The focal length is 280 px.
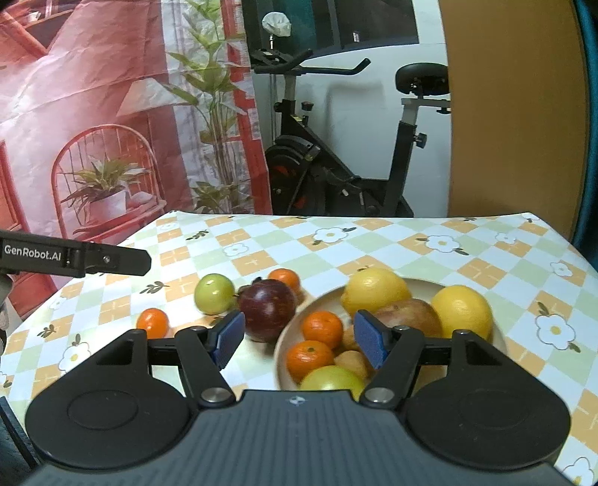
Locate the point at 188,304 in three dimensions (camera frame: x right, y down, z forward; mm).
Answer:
(-140, 73, 333)

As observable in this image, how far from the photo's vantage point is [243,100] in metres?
1.080

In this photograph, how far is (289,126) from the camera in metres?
1.212

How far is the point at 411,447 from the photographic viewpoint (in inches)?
1.49

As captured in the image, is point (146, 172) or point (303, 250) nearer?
point (303, 250)

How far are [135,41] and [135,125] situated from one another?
337mm

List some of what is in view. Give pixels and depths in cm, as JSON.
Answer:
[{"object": "red plant stand", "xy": [118, 224], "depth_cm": 85.5}, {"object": "green apple", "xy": [213, 292], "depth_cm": 29.1}, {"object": "dark purple fruit", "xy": [266, 309], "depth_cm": 24.0}, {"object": "plate", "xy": [498, 338], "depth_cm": 18.5}, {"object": "red-brown apple", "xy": [411, 317], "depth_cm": 18.0}]

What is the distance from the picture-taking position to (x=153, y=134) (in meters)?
0.861

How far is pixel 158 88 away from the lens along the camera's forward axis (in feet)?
2.652

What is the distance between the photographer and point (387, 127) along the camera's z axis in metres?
1.168

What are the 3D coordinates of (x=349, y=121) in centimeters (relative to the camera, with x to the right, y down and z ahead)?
(26.1, -63.1, 129.4)

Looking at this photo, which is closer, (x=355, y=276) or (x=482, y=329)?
(x=482, y=329)

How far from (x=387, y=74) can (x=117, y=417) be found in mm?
1362

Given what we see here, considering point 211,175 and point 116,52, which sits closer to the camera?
point 116,52

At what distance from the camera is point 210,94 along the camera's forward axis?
968 mm

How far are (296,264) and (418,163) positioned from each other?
39.85 inches

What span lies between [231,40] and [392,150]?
88.7 centimetres

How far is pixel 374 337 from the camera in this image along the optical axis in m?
0.106
